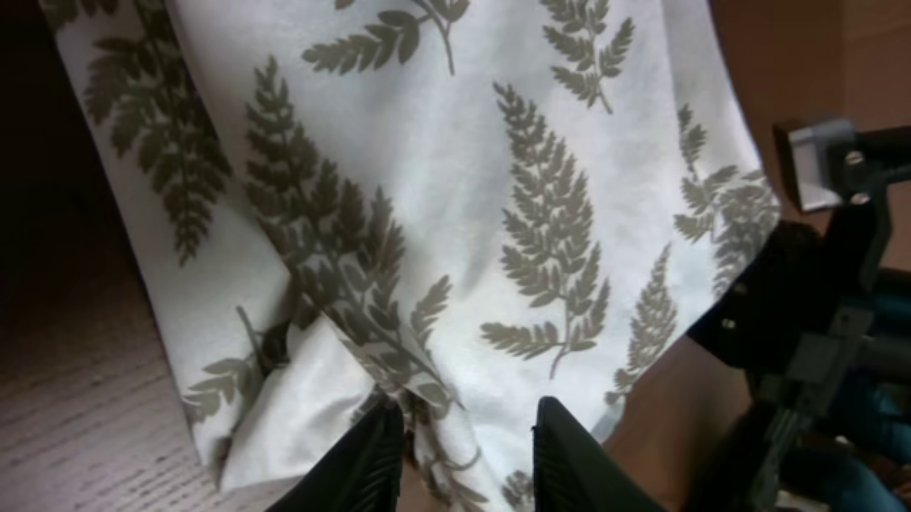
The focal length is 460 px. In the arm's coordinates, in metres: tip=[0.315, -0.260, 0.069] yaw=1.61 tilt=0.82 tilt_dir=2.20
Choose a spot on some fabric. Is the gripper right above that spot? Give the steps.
Fabric: at (488, 164)
Where the gripper would land: (320, 360)
Gap right in the image ≈ 0.035 m
Gap up in the image ≈ 0.059 m
Image right, in the arm's axes = (cos(yaw), sin(yaw)) = (cos(1.61), sin(1.61)) = (-0.039, 0.999)
Image up, in the arm's axes = (-sin(yaw), cos(yaw)) = (-0.999, -0.039)
Move = gap right × image right + gap up × image up = 0.035 × (-0.039, 0.999) + 0.059 × (-0.999, -0.039) = (-0.060, 0.033) m
New position = tip + move = (0.315, -0.260) + (-0.060, 0.033) = (0.255, -0.227) m
Distance to move = √((-0.060)² + 0.033²) = 0.068 m
Lined up (within 0.02 m)? 0.068 ≥ 0.02, so no
